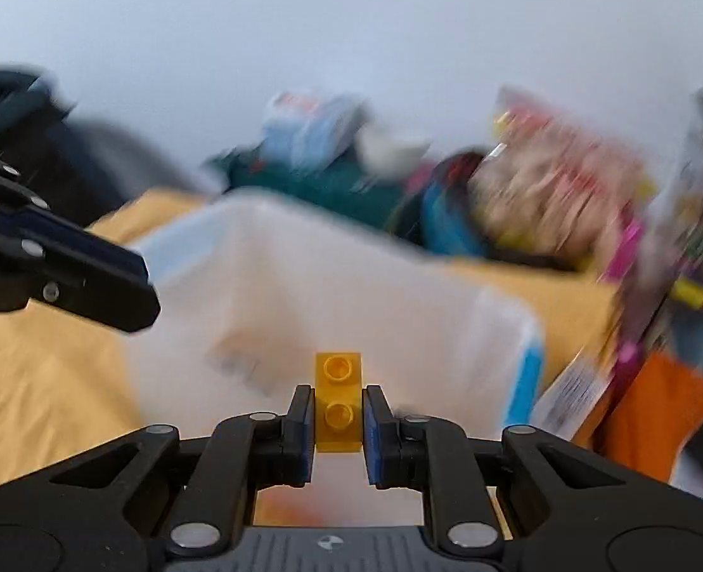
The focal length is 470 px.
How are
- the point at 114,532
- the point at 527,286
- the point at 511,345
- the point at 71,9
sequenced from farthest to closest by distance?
the point at 71,9 → the point at 527,286 → the point at 511,345 → the point at 114,532

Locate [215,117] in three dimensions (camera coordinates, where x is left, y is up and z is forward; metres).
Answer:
(0.268, 0.334, 0.866)

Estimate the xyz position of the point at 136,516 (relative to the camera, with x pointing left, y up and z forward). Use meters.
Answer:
(0.034, -0.036, 0.063)

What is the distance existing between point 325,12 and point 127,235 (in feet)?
1.578

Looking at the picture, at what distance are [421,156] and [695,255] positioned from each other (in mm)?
381

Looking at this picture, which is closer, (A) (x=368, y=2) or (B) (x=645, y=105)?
(B) (x=645, y=105)

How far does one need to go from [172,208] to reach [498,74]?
49.8 cm

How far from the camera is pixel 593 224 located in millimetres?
493

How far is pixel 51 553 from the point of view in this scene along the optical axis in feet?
0.147

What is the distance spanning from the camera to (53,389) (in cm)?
33.5

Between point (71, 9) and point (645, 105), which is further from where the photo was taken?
point (71, 9)

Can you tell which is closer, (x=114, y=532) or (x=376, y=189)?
(x=114, y=532)

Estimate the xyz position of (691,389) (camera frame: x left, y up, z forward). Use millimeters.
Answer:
(-330, -99, 364)

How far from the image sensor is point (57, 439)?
0.299 meters

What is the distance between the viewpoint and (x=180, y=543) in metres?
0.053

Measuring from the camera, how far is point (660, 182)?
585mm

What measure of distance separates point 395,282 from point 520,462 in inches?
11.35

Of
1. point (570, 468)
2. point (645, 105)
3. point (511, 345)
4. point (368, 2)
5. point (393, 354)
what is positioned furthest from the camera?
point (368, 2)

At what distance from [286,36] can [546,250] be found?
555 mm

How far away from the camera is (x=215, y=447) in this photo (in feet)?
0.268

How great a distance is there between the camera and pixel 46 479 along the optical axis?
6.1 cm

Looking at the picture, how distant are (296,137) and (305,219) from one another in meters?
0.299

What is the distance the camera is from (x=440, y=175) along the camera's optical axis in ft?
1.978
